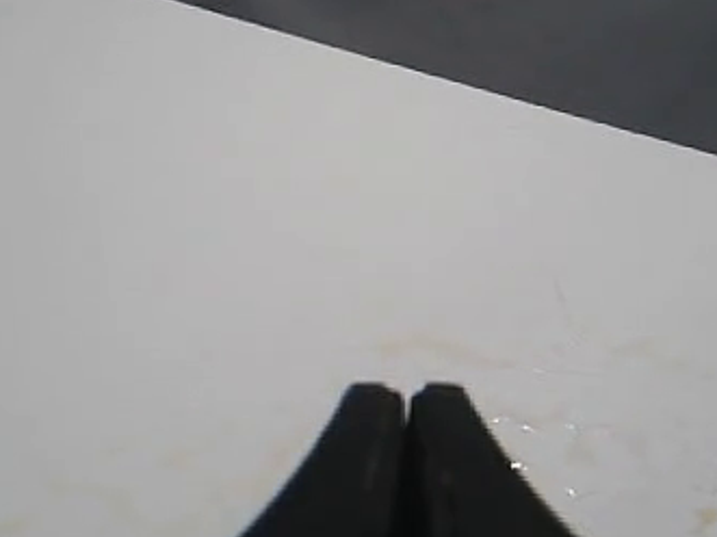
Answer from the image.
Seen from the camera, which is farther off, point 191,234 or point 475,449? point 191,234
Hey, which is nearer the camera, point 555,96 or point 518,336? point 518,336
I need to know: is point 692,33 nearer the camera than point 388,295 is? Answer yes or no. No
What's the camera depth reading for point 375,304, in millimetres? 556
Compute the norm of the vector from point 518,336 to point 375,304. In millimetres, please. 76
